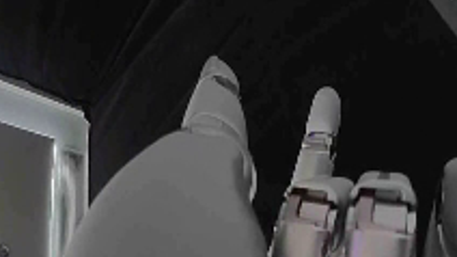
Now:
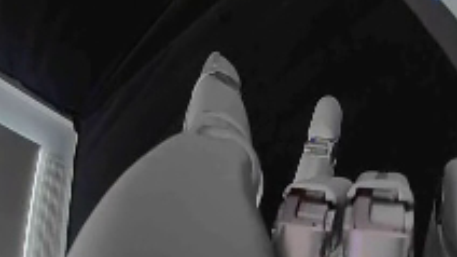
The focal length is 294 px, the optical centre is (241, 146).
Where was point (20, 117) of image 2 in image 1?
[31, 116]
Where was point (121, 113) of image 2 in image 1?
[128, 94]
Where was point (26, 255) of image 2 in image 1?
[52, 249]
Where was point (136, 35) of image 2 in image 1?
[134, 16]
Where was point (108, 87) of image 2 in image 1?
[113, 71]
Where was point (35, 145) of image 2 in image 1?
[49, 140]
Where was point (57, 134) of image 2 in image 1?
[68, 126]
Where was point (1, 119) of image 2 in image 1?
[13, 122]
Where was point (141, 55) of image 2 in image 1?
[141, 34]
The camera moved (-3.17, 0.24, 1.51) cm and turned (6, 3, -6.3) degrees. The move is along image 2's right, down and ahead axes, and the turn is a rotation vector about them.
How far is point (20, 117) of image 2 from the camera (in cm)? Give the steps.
Match in image 1: (31, 116)
Lens distortion: too large to triangulate
Estimated depth ≈ 142.4 cm
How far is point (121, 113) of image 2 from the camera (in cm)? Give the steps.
Match in image 1: (128, 94)
Lens distortion: too large to triangulate
Estimated depth ≈ 129.7 cm
